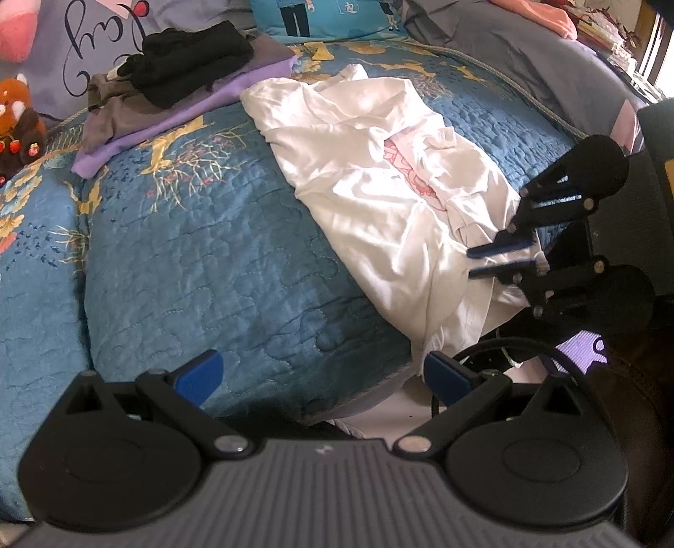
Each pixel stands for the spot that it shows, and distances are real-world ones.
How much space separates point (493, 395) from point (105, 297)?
330 mm

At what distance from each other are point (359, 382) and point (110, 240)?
11.92 inches

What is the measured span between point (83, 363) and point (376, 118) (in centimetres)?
41.3

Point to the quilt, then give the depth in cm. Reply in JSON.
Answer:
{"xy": [219, 261], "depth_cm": 26.3}

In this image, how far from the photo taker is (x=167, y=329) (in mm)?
239

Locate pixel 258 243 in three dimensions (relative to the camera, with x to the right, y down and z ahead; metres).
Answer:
(-0.058, -0.031, 0.269)

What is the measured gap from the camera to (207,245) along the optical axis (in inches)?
10.66

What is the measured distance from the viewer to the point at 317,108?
331mm

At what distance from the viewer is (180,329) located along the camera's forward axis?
0.780ft

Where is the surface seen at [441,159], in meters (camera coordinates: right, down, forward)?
(0.120, -0.125, 0.300)

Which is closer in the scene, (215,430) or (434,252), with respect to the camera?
(215,430)

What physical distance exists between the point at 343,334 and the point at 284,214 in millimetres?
121

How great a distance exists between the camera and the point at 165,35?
35.9 centimetres

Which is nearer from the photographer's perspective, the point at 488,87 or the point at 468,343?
the point at 468,343

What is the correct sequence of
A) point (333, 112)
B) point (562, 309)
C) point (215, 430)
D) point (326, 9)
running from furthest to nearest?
1. point (326, 9)
2. point (333, 112)
3. point (562, 309)
4. point (215, 430)

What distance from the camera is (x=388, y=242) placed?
0.232 m

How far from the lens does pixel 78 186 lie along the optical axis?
1.324 ft

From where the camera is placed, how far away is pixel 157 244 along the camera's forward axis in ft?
0.915
